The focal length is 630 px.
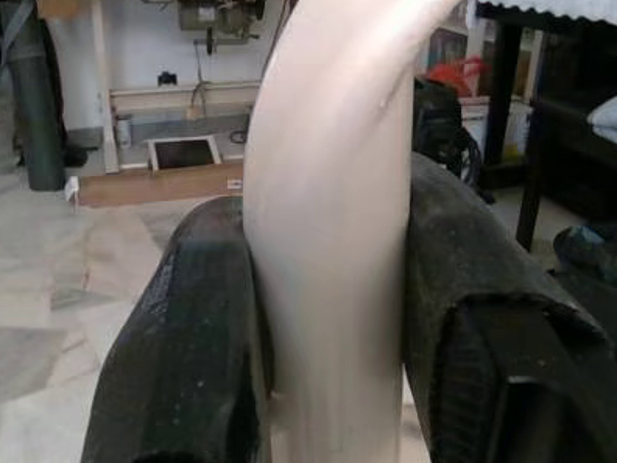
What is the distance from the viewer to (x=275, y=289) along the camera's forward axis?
0.08m

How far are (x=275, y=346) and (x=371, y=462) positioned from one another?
0.089 ft

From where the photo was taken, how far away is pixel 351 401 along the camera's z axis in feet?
0.28

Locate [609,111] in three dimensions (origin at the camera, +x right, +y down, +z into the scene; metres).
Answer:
(0.615, -0.248, 1.351)

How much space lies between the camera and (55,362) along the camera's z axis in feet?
3.96

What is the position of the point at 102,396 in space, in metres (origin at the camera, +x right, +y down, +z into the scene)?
(-0.021, 0.017, 0.064)

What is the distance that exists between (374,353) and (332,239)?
0.064 feet

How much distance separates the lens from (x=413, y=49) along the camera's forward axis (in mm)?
66

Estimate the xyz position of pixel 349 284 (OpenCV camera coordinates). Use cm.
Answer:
(0.5, 0.6, 7.4)

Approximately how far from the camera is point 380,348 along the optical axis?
0.08 m

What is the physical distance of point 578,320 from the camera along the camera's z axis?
6.7 centimetres

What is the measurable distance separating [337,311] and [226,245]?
0.01m

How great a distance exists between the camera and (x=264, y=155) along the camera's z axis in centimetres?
7.1

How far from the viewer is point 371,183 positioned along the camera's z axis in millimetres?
68

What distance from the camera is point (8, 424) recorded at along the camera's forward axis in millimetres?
1063

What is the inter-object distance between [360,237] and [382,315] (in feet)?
0.04
